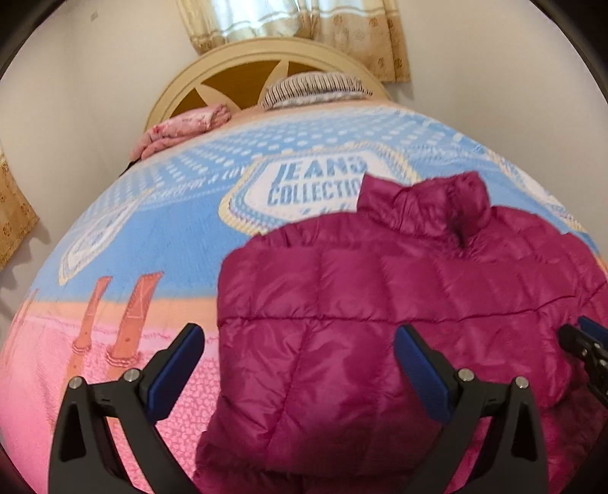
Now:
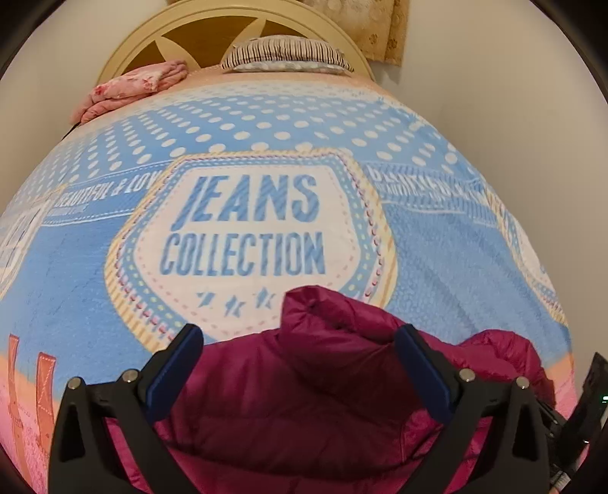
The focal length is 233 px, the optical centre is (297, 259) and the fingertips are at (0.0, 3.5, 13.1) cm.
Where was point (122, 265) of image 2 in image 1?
[235, 207]
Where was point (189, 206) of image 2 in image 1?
[280, 176]
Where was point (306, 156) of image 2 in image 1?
[352, 148]
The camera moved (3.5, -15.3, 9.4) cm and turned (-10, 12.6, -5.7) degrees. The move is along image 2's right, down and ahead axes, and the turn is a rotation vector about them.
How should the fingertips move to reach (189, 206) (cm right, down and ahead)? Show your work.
In image 1: (280, 176)
Lens distortion: small
Without the rotation = (280, 176) rotated by (10, -12.6, 5.7) degrees = (235, 118)
Disparity in y = 118 - 206 = -88 px
Pixels from centre = 118 - 259 = -141 px
Depth = (focal length * move down - pixels from centre * move ahead) / disparity = (233 * (-15.3) - (-141) * 9.4) / (-88) = (-3564.9 - (-1325.4)) / (-88) = -2239.5 / (-88) = 25.4 cm
Right of the camera ~ -13.2 cm
Down from the camera ~ -6.4 cm
From the fingertips = (right, down, depth) - fingertips = (-13.2, -6.4, 25.4) - (0.0, 3.5, 13.1) = (-13.2, -9.9, 12.3) cm
Would closing now pinch that exact spot? no
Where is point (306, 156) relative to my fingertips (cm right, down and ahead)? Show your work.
In image 1: (352, 148)
Lens distortion: too large to triangulate
Estimated depth ~ 32.1 cm
Right of the camera ~ 1.3 cm
Down from the camera ~ -15.2 cm
From the fingertips = (right, down, depth) - fingertips = (1.3, -15.2, 32.1) - (0.0, 3.5, 13.1) = (1.3, -18.7, 19.0) cm
Would closing now pinch that exact spot? no
